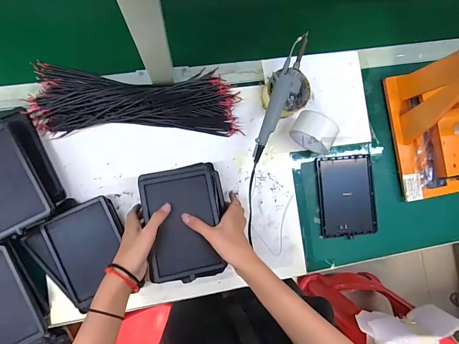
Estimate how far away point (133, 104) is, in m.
0.523
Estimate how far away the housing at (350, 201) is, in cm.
61.2
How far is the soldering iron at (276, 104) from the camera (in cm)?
54.0
